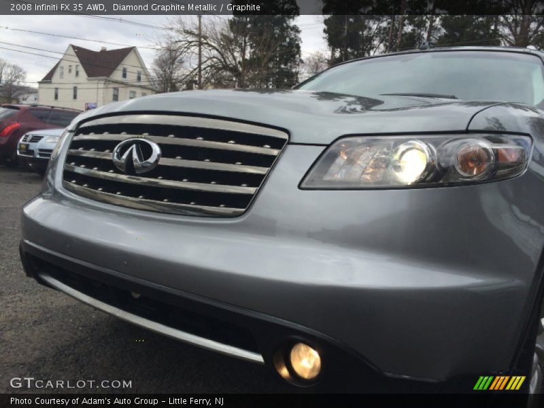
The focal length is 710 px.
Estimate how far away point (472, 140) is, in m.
1.761
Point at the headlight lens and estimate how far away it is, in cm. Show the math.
Location: (419, 160)
Endpoints: (304, 177), (529, 154)
Apparent size = sqrt((529 - 304)^2 + (177 - 154)^2) = 226 px
Physical size: about 56.0 cm
Depth = focal length * physical size / apparent size = 710 * 56.0 / 226 = 175.9 cm
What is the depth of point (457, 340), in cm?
164.6
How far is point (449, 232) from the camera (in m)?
1.680
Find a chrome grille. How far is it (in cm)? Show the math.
Location: (181, 167)
Endpoints: (65, 163), (273, 163)
Apparent size = 273 - 65 = 208 px
Physical size: about 58.2 cm
Depth = focal length * physical size / apparent size = 710 * 58.2 / 208 = 198.7 cm
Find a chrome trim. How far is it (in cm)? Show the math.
Location: (152, 324)
Endpoints: (38, 275), (262, 362)
Apparent size = sqrt((262 - 38)^2 + (362 - 275)^2) = 240 px
Physical size: about 66.2 cm
Depth = focal length * physical size / apparent size = 710 * 66.2 / 240 = 195.8 cm
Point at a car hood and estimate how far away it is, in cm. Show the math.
Location: (313, 113)
Endpoints: (81, 116), (493, 103)
Apparent size = sqrt((493 - 81)^2 + (116 - 103)^2) = 412 px
Physical size: about 113.0 cm
Depth = focal length * physical size / apparent size = 710 * 113.0 / 412 = 194.7 cm
